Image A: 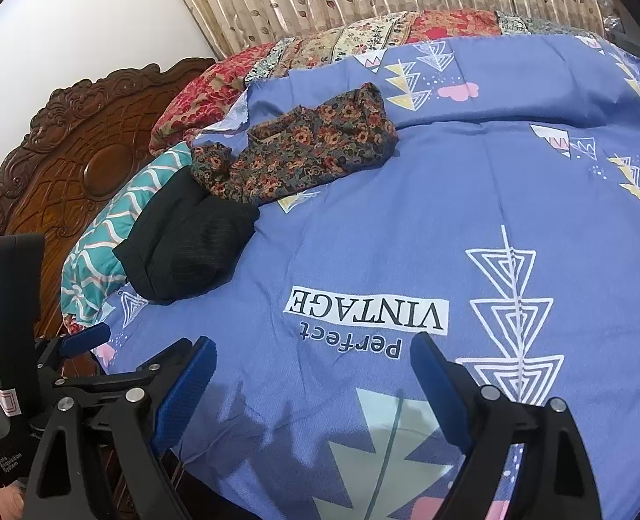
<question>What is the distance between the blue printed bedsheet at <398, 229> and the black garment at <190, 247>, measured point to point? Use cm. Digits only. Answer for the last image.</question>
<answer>29.8</answer>
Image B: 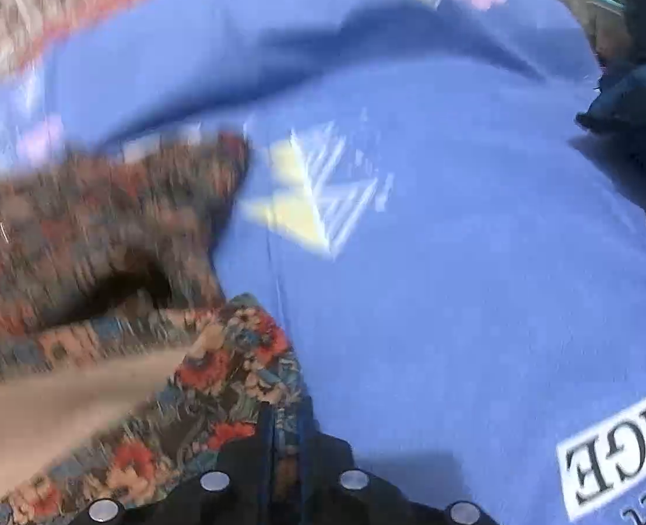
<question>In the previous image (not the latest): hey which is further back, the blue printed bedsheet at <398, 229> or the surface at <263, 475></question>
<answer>blue printed bedsheet at <398, 229></answer>
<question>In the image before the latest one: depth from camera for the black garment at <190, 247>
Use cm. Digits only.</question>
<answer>38.2</answer>
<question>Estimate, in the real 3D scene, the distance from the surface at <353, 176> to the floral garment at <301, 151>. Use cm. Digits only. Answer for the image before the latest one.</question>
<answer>14.7</answer>
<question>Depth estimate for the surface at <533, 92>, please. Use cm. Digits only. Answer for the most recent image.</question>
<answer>29.4</answer>
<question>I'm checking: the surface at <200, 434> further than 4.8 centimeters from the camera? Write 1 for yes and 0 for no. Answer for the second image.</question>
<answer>1</answer>
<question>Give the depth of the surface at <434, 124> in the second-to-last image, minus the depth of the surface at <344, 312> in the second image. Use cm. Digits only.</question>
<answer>25.6</answer>
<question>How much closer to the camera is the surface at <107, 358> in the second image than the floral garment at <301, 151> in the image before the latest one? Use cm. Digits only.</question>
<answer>36.8</answer>
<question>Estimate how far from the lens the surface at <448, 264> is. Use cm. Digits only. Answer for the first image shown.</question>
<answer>26.5</answer>
